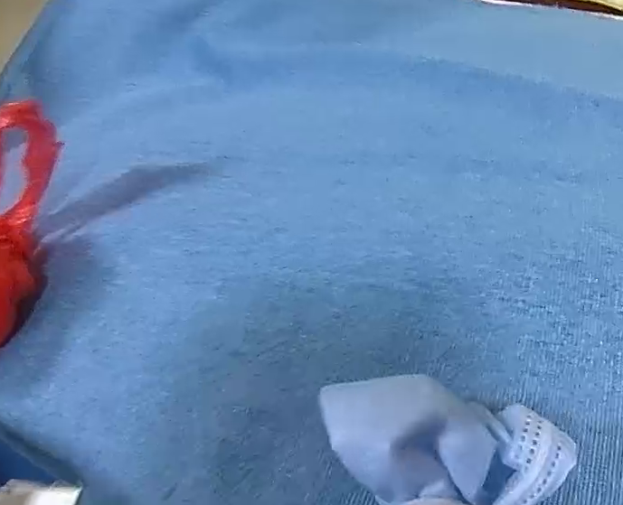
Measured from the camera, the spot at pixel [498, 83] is 0.278 meters away.
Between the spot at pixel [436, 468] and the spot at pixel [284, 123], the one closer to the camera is the spot at pixel [436, 468].
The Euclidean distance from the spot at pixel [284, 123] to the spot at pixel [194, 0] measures 0.187 meters.
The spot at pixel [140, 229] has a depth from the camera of 0.234 meters.
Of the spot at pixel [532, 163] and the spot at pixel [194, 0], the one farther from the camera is the spot at pixel [194, 0].
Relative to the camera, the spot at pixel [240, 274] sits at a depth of 0.198 meters.
